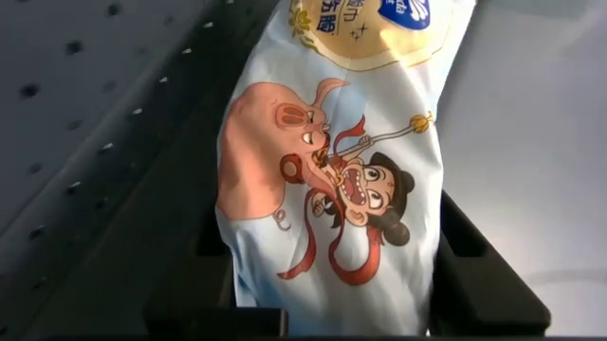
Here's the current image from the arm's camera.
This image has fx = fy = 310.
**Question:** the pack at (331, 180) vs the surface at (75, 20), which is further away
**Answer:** The surface at (75, 20).

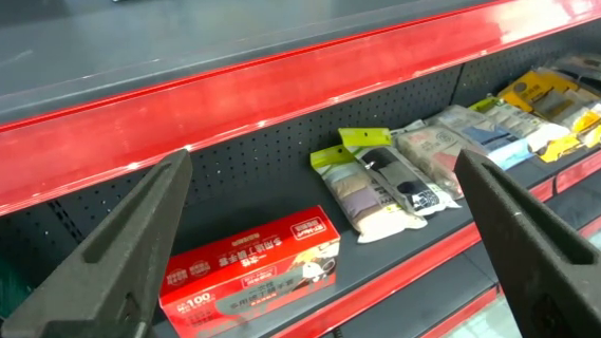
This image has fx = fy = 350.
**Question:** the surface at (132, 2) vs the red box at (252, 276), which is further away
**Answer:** The red box at (252, 276).

